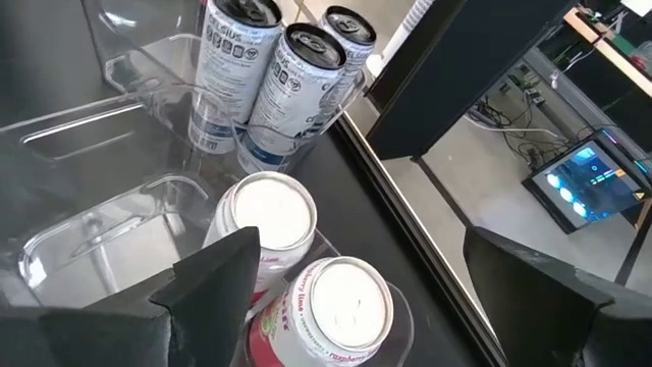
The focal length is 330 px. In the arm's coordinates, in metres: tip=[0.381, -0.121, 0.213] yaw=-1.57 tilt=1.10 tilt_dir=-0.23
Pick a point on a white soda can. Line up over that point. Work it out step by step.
White soda can: at (322, 326)
Spot straight below the gripper: (232, 365)
Error right in the image ≈ 0.024 m
Error up in the image ≈ 0.000 m
Image right, in the arm's axes = (cos(yaw), sin(yaw)) = (cos(-1.57), sin(-1.57)) = (0.001, -1.000)
Image up, in the arm's axes = (-sin(yaw), cos(yaw)) = (1.000, 0.001)
Move = error right * image right + error up * image up = 0.024 * (0.001, -1.000) + 0.000 * (1.000, 0.001) = (0.000, -0.024) m
New position = tip + move = (0.381, -0.121) + (0.000, -0.024) = (0.381, -0.145) m
Distance to move = sqrt(0.000^2 + (-0.024)^2) = 0.024 m
Already lined up (within 0.02 m)? 0.024 >= 0.02, so no
